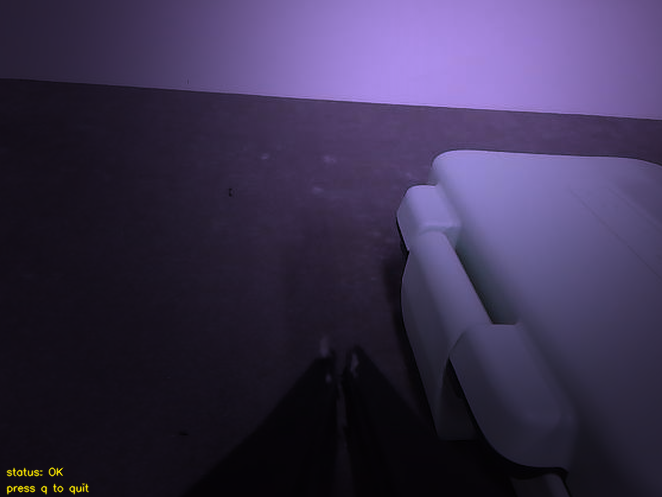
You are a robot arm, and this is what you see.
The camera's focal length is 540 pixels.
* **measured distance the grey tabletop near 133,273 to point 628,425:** 28.6 centimetres
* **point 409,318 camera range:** 29.3 centimetres
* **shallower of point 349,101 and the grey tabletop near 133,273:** The grey tabletop near 133,273
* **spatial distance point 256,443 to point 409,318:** 20.7 centimetres
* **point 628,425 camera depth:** 16.4 centimetres
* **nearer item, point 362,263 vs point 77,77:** Point 362,263
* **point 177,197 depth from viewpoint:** 43.8 centimetres
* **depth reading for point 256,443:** 9.4 centimetres
